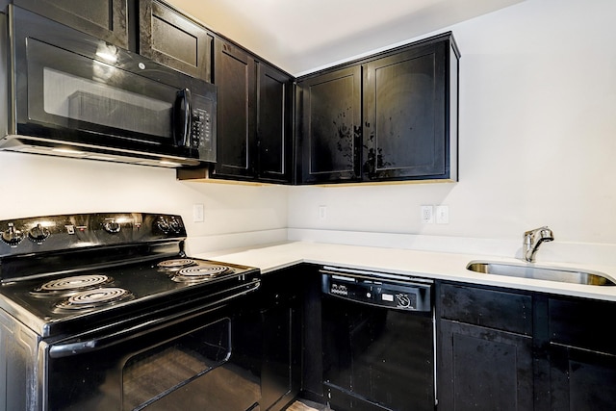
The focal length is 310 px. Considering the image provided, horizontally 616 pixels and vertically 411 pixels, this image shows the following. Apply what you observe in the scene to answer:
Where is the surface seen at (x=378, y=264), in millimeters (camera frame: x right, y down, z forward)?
(385, 320, 1664)

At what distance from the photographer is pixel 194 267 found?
1534mm

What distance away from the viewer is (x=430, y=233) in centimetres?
211

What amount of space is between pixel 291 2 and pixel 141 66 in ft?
3.19

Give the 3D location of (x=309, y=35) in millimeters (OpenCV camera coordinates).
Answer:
(10, -1184, 2125)

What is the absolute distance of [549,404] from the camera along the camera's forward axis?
4.01 ft

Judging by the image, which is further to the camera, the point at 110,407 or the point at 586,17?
the point at 586,17

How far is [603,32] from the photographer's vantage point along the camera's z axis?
162 cm

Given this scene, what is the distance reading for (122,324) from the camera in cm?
95

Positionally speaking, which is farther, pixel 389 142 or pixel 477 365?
pixel 389 142

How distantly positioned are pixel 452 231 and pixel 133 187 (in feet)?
6.47

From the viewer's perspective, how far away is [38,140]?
3.43 ft

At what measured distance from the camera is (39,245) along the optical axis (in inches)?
50.3

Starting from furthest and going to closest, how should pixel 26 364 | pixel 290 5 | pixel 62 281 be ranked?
pixel 290 5, pixel 62 281, pixel 26 364

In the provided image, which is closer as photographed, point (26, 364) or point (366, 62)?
point (26, 364)

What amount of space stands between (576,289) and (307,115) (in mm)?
1812

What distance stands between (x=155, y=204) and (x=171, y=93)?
0.68 m

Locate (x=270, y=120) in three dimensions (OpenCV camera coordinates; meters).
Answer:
(-0.26, -0.59, 2.13)

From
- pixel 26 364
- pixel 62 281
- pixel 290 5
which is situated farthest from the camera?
pixel 290 5

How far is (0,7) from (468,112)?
2.25 metres

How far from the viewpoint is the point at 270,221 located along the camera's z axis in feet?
8.73

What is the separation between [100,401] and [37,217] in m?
0.86

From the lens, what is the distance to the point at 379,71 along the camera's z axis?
6.40 ft
